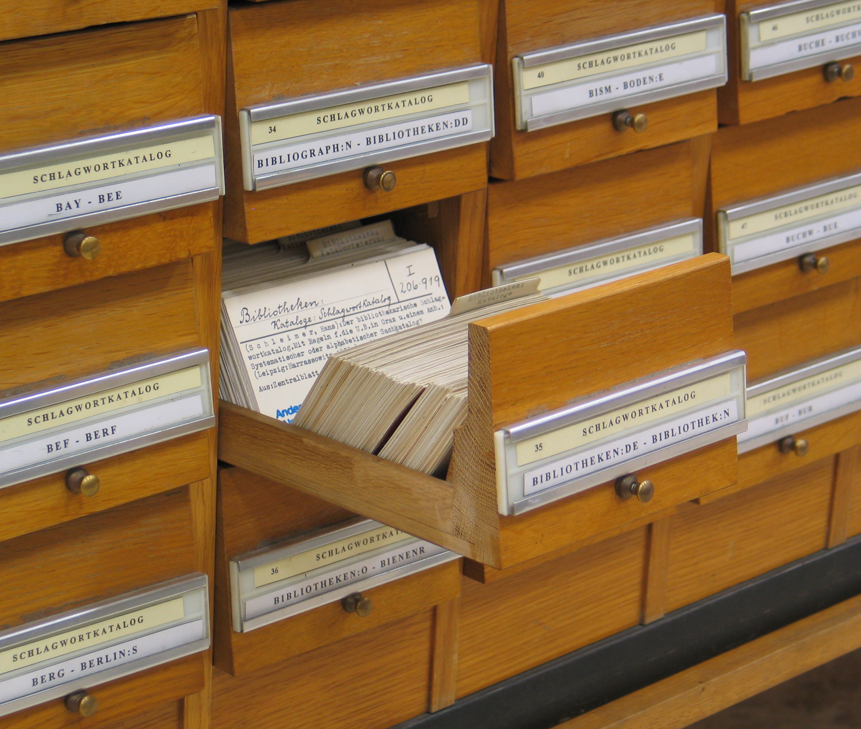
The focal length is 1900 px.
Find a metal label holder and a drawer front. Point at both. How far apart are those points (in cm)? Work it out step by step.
Metal label holder: at (361, 95), depth ≈ 93.7 cm
Drawer front: at (320, 612), depth ≈ 103.2 cm
Gap across the image ≈ 26.8 cm
Depth gap = 103.2 − 93.7 = 9.5 cm
Total distance = √(gap across the image² + depth gap²) = √(26.8² + 9.5²) = 28.4 cm
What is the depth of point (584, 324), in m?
0.852
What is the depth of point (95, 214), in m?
0.863
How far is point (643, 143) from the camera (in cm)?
106.7
